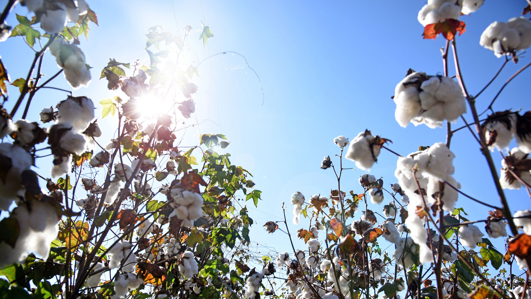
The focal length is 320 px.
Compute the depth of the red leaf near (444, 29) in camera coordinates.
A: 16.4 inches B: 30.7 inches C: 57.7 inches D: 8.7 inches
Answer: A
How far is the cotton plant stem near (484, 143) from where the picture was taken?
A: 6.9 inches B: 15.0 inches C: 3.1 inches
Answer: B
